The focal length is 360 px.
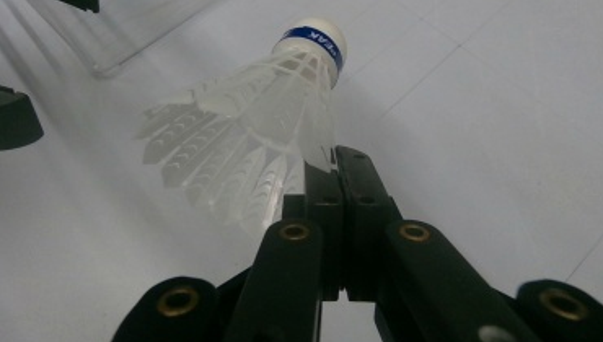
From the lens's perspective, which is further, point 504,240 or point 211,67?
point 211,67

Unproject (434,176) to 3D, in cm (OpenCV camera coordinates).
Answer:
(6.9, 0.3, 18.4)

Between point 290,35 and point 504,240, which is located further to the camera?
point 504,240

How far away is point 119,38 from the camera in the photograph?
0.228 metres

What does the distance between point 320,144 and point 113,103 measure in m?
0.167

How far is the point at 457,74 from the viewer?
0.671 ft

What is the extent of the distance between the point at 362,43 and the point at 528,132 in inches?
4.21

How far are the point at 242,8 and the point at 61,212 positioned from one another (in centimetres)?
16.2

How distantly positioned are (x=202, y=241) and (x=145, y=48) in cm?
13.1

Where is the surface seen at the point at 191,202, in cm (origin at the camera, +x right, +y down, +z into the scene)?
(-5.7, 1.7, 18.6)

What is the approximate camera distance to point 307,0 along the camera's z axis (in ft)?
0.756

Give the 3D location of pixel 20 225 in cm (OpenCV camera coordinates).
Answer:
(-14.8, 2.9, 18.7)

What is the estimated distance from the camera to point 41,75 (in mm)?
221

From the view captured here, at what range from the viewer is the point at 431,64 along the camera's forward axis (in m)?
0.208

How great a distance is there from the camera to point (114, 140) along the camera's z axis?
0.662 ft

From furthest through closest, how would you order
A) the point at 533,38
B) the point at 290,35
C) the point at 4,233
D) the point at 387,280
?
the point at 533,38, the point at 4,233, the point at 290,35, the point at 387,280

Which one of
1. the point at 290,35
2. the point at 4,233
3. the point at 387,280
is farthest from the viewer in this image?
the point at 4,233

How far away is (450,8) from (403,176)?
120mm

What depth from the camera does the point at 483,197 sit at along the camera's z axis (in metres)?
0.178

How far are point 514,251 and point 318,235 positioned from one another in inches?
5.55

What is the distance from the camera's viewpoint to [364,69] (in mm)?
209

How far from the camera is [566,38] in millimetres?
209

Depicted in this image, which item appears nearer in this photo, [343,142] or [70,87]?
[343,142]
